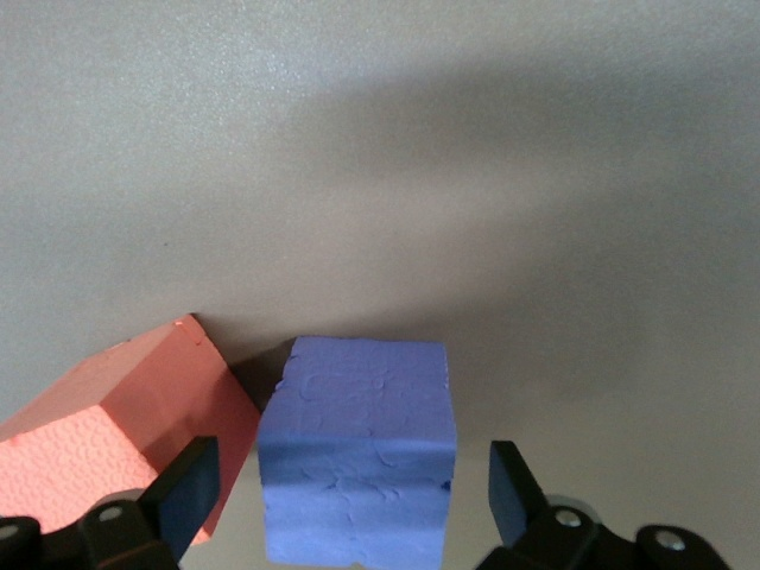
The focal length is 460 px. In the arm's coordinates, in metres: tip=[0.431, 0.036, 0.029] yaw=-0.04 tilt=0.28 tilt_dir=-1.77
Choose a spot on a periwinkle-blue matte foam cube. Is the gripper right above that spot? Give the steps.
Periwinkle-blue matte foam cube: at (358, 434)
Going straight down, the gripper lands at: (354, 464)
Offset right in the image ≈ 0.004 m
Offset up in the image ≈ 0.027 m
Image right, in the arm's axes = (cos(yaw), sin(yaw)) = (cos(-0.04), sin(-0.04)) = (0.999, -0.040)
Image up, in the arm's axes = (-sin(yaw), cos(yaw)) = (0.040, 0.999)
Move = offset right * image right + offset up * image up = 0.004 * (0.999, -0.040) + 0.027 * (0.040, 0.999) = (0.005, 0.027) m
Goal = tip + move = (0.431, 0.036) + (0.005, 0.027) = (0.436, 0.063) m
Length of the move = sqrt(0.005^2 + 0.027^2) = 0.027 m
Lined up (within 0.02 m)? 0.027 >= 0.02, so no
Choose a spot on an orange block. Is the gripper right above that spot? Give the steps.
Orange block: at (107, 428)
Going straight down, the gripper lands at: (354, 464)
Offset right in the image ≈ -0.068 m
Offset up in the image ≈ 0.033 m
Image right, in the arm's axes = (cos(yaw), sin(yaw)) = (cos(-0.04), sin(-0.04)) = (0.999, -0.040)
Image up, in the arm's axes = (-sin(yaw), cos(yaw)) = (0.040, 0.999)
Move = offset right * image right + offset up * image up = -0.068 * (0.999, -0.040) + 0.033 * (0.040, 0.999) = (-0.067, 0.036) m
Goal = tip + move = (0.431, 0.036) + (-0.067, 0.036) = (0.364, 0.072) m
Length of the move = sqrt((-0.067)^2 + 0.036^2) = 0.076 m
Lined up (within 0.02 m)? 0.076 >= 0.02, so no
